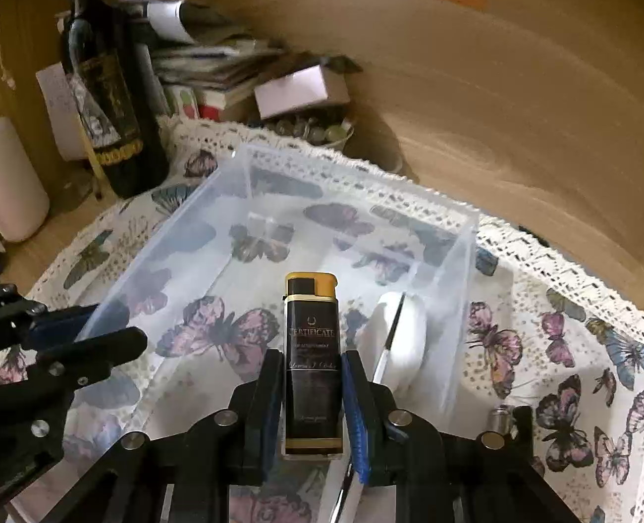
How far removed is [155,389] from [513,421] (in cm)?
24.0

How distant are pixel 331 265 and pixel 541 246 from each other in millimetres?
197

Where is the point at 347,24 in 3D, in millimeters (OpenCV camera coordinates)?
(28, -242, 240)

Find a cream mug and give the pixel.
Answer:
(3, 181)

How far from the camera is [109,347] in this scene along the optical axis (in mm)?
104

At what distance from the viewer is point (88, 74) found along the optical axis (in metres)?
0.17

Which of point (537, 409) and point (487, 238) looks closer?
point (537, 409)

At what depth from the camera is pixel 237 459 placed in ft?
0.20

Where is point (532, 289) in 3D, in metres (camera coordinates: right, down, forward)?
(0.189, 0.021, 0.226)

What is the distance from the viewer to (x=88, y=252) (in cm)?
22.5

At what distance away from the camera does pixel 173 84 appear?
0.24 m

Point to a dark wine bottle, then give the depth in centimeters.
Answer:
(109,102), 19.8 centimeters

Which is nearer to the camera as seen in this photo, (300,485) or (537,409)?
(300,485)

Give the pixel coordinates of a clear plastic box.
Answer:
(461, 255)

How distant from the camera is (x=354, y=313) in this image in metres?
0.20

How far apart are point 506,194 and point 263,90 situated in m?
0.28

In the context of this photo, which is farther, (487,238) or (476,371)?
(487,238)

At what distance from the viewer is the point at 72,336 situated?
105 mm

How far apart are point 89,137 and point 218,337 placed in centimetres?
23.8

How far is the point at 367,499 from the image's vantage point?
0.426 feet
